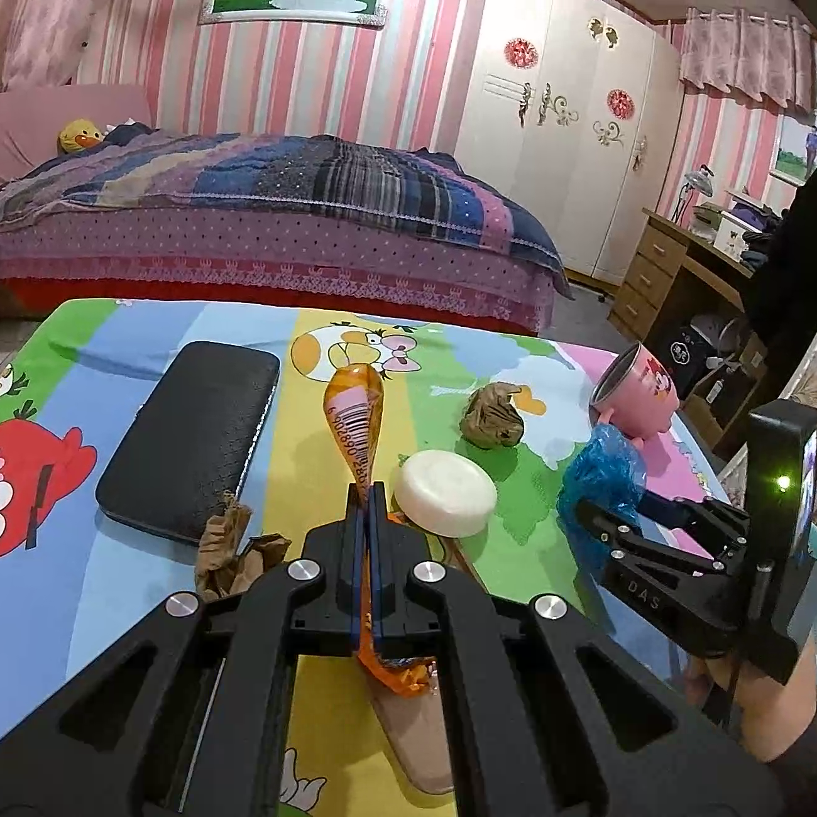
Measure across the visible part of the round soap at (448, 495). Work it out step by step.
True size ≈ 5.9 cm
Opposite edges: (397, 467), (489, 518)
Size in pixels = sqrt((489 - 397)^2 + (518 - 467)^2) = 105 px
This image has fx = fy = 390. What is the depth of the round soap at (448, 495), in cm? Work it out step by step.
Depth = focal length * true size / size in pixels = 390 * 5.9 / 105 = 21.9 cm
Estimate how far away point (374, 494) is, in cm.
11.6
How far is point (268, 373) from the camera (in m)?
0.27
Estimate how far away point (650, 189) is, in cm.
187.8
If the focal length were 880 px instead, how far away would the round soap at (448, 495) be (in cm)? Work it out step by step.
Depth = focal length * true size / size in pixels = 880 * 5.9 / 105 = 49.4 cm
